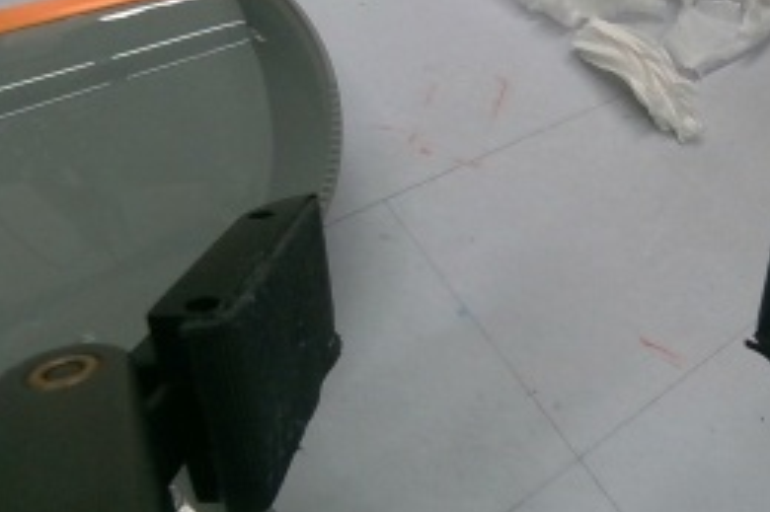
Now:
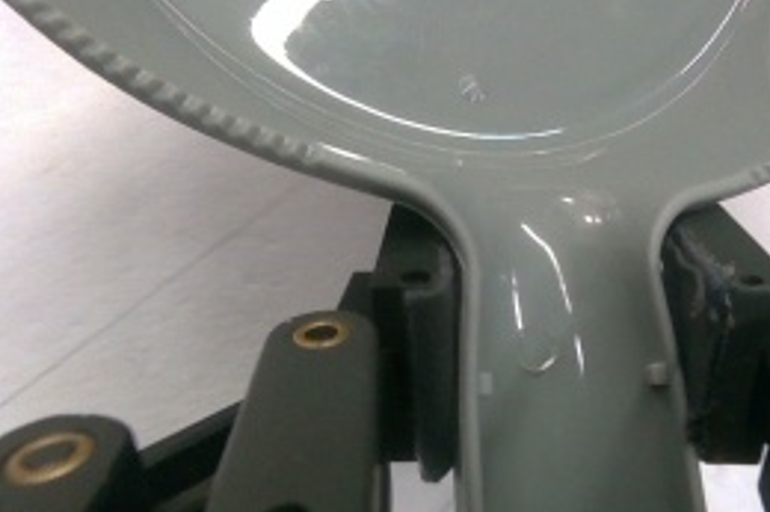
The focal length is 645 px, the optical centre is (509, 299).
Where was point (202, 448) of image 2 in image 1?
on the gripper
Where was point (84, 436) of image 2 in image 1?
on the gripper
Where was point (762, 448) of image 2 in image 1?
on the gripper
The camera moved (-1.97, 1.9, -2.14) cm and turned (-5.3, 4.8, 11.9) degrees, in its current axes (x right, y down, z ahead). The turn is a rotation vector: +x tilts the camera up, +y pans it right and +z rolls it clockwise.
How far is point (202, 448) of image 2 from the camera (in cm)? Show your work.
Match in image 1: it moves with the camera, so can't triangulate
Depth ≈ 7.3 cm
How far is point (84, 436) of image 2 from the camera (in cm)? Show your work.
Match in image 1: it moves with the camera, so can't triangulate
Depth ≈ 6.1 cm
